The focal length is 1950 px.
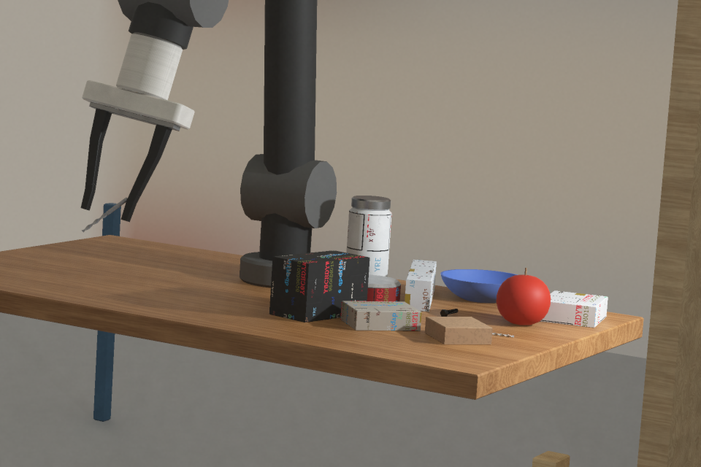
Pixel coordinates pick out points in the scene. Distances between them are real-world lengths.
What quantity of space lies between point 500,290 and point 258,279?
374 mm

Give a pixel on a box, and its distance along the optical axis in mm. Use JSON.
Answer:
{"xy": [576, 309], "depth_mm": 2618}

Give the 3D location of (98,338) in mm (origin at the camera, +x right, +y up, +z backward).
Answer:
(-746, -311, -5777)

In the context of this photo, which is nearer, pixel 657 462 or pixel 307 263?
pixel 307 263

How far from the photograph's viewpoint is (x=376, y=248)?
9.018 ft

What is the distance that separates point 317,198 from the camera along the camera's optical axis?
9.080ft

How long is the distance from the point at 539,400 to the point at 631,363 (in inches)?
32.67

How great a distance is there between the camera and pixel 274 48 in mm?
2724

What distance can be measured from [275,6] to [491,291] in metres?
0.499

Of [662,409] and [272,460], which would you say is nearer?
[662,409]

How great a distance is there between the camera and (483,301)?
108.13 inches

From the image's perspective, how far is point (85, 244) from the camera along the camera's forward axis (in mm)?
3051

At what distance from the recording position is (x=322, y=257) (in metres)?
2.567

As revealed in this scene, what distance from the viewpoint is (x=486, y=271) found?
2834 mm

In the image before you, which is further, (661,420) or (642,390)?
(642,390)

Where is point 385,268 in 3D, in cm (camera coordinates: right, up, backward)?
(4.9, -5.0, -276.5)

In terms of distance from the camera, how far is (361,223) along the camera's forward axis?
2.744 m

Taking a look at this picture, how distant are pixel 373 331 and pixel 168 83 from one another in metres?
0.412
